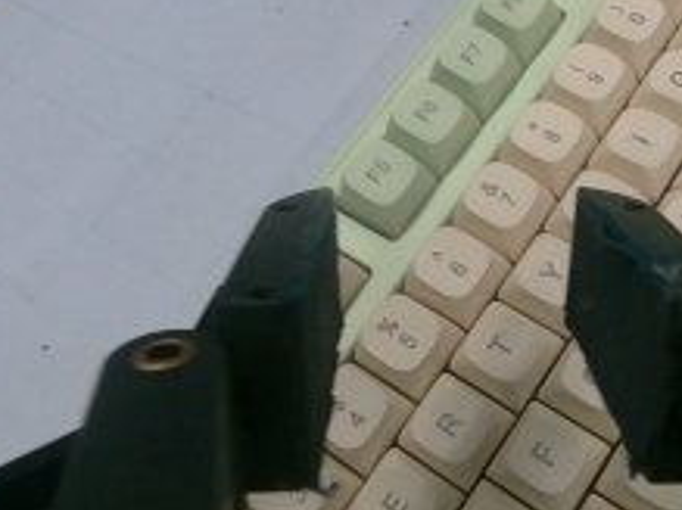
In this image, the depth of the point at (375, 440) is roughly 134mm.
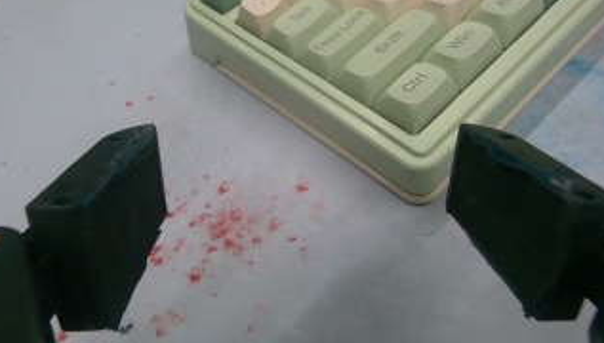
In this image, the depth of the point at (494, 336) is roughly 115mm.
